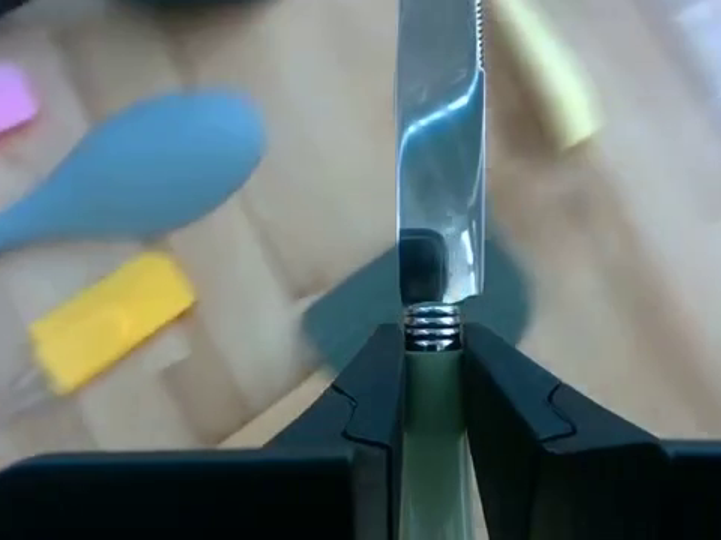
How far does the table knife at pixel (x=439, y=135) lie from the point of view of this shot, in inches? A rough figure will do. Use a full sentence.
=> The range from the camera to the table knife at pixel (x=439, y=135) is 4 inches.
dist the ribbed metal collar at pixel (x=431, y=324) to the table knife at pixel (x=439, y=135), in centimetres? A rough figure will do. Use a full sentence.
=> distance from the ribbed metal collar at pixel (x=431, y=324) to the table knife at pixel (x=439, y=135) is roughly 4 centimetres
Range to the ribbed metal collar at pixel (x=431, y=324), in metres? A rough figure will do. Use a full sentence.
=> The ribbed metal collar at pixel (x=431, y=324) sits 0.10 metres from the camera.
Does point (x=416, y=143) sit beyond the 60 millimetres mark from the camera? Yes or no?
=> Yes
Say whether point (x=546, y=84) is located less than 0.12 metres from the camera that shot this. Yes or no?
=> No
